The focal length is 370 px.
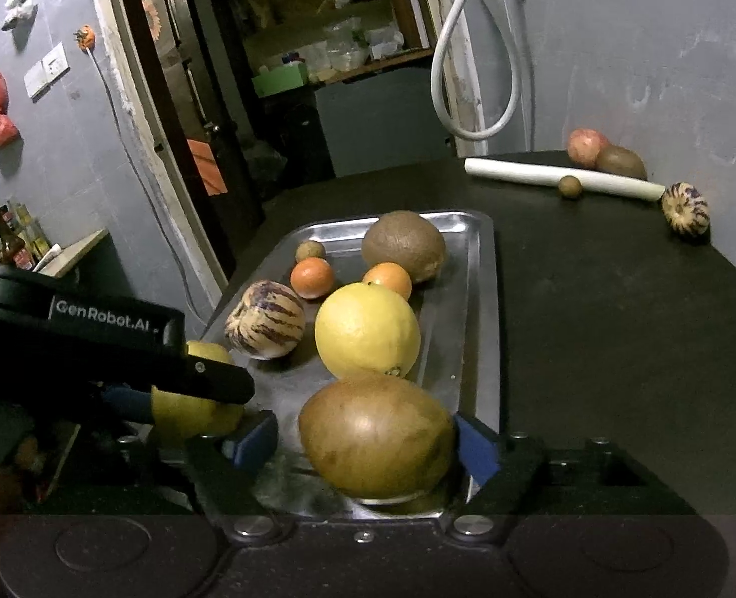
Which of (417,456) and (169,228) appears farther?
(169,228)

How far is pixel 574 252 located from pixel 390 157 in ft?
3.18

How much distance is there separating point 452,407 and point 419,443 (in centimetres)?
8.1

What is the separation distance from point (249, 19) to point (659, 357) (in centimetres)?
218.5

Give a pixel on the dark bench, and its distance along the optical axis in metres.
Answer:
[610,308], 0.218 metres

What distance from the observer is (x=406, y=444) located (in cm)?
11.1

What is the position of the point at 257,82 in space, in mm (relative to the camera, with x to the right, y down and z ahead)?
(-562, -1132, 1657)

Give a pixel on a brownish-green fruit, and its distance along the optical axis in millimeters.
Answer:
(378, 438), 111 millimeters

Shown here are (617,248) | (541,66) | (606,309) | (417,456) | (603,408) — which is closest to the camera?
(417,456)

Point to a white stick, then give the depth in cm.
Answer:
(537,174), 38.5 cm

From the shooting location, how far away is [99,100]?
65.0 cm

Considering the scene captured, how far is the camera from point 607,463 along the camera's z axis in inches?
2.95

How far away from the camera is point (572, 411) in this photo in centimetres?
16.6

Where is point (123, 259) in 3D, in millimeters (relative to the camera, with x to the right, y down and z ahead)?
(-692, -125, 902)

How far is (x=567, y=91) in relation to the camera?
47.7 centimetres

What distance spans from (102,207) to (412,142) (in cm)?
93.7

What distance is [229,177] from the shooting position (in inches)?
57.50

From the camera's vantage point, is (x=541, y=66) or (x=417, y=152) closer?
(x=541, y=66)

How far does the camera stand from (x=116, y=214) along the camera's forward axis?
32.49 inches

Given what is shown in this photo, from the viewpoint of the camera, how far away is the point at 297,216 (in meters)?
0.47
